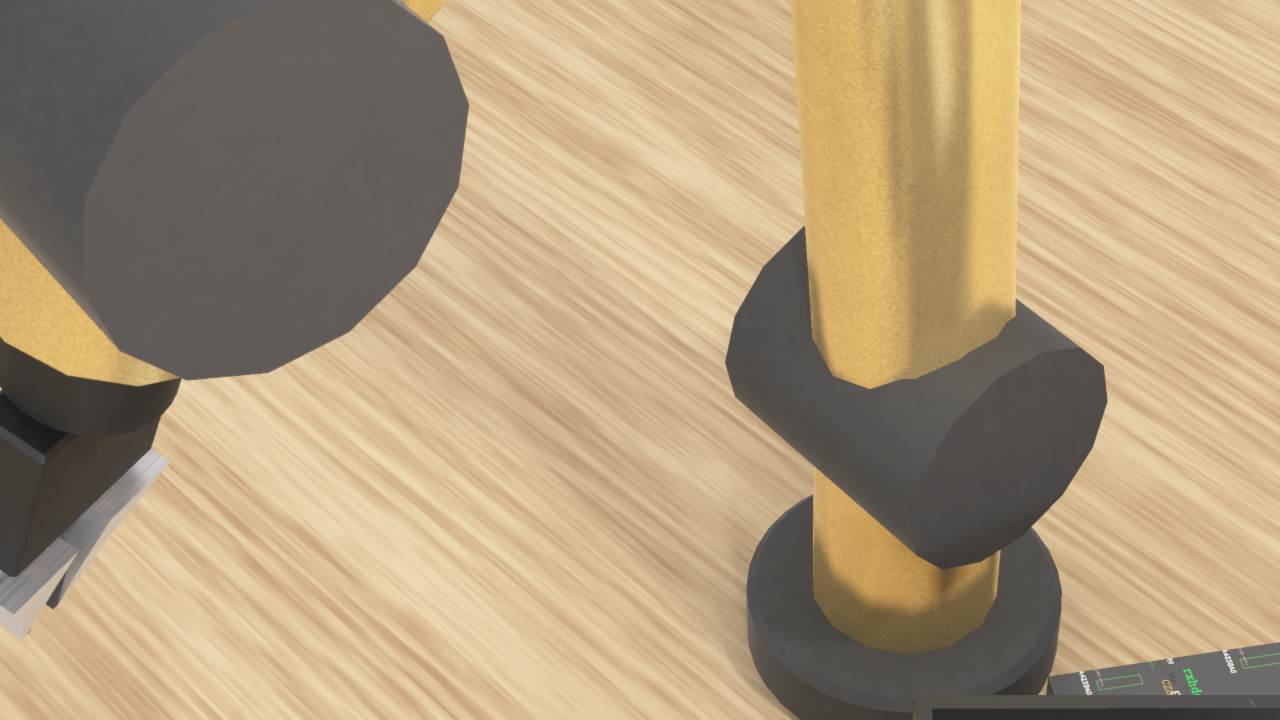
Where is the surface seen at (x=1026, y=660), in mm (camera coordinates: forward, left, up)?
(1081, -163, -127)

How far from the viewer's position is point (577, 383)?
126.1cm

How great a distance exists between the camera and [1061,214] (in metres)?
1.339

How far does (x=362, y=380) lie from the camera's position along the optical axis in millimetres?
1268

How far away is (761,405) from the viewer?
103.6cm

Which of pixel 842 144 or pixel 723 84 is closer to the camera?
pixel 842 144

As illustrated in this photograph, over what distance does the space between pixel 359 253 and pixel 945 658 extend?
52.4 centimetres

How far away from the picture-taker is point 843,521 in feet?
3.434

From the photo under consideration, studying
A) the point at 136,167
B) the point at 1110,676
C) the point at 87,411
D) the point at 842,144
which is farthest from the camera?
the point at 1110,676

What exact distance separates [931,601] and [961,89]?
27.3 centimetres

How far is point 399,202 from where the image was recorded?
0.620m

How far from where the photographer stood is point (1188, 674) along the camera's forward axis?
1.030 m

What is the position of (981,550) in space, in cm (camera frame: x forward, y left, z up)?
(102.1, -13.6, -7.6)

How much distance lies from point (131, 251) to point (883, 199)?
1.274 ft

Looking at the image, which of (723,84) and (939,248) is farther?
(723,84)

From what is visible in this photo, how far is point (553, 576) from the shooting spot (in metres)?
1.170

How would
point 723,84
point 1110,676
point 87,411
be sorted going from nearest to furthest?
1. point 87,411
2. point 1110,676
3. point 723,84

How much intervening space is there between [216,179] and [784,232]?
777 mm

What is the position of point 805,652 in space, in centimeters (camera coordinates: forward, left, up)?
(108.7, -7.0, -12.4)

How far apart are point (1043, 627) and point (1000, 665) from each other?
0.094 ft

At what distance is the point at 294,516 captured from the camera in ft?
3.947

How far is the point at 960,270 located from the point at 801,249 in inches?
3.97

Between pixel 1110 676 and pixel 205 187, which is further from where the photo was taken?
pixel 1110 676
